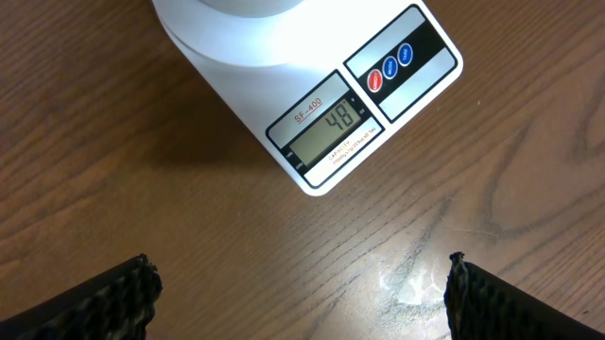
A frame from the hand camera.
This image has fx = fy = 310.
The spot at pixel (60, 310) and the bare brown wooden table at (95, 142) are twenty-one centimetres apart.
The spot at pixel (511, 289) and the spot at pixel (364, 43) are eighteen centimetres apart.
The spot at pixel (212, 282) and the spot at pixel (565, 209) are twenty-eight centimetres apart.
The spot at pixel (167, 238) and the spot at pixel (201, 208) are three centimetres apart.
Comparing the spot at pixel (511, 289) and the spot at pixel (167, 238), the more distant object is the spot at pixel (167, 238).
